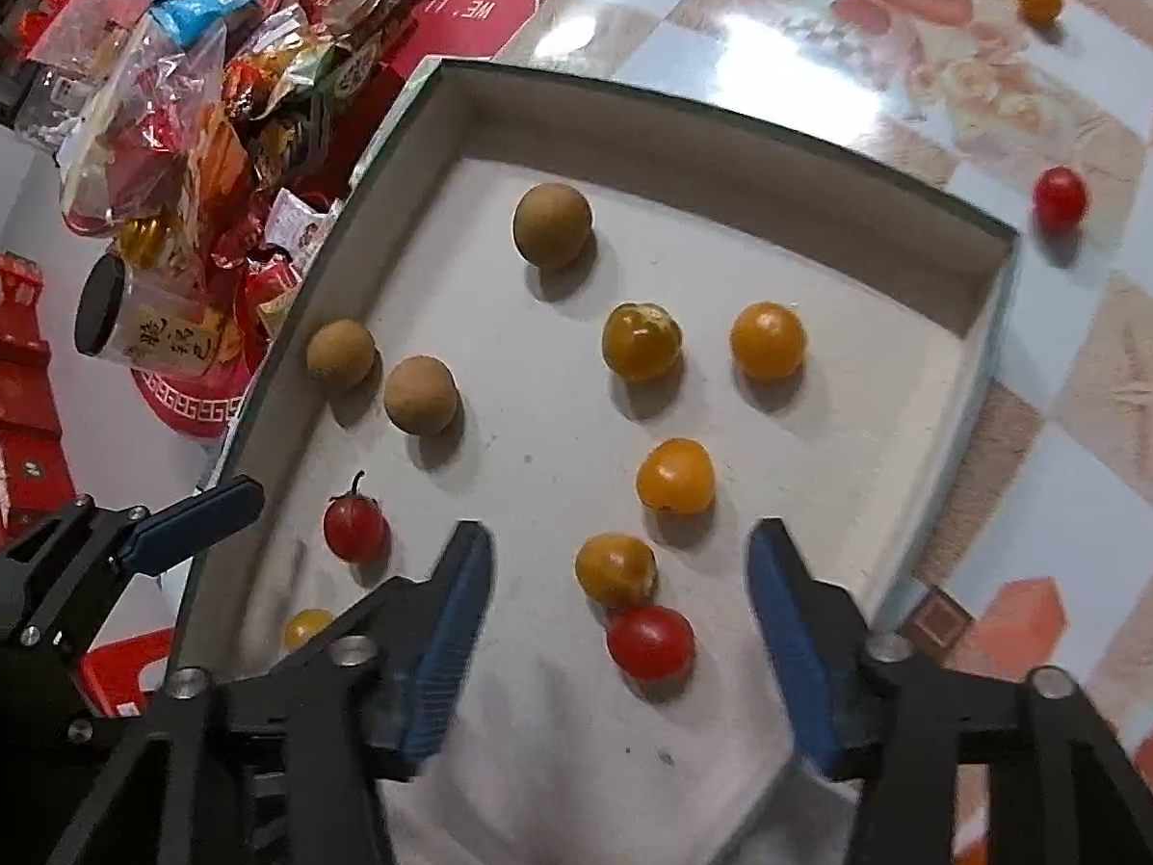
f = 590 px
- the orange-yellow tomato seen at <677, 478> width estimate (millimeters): 21
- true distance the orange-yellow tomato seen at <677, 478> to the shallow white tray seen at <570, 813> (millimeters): 119
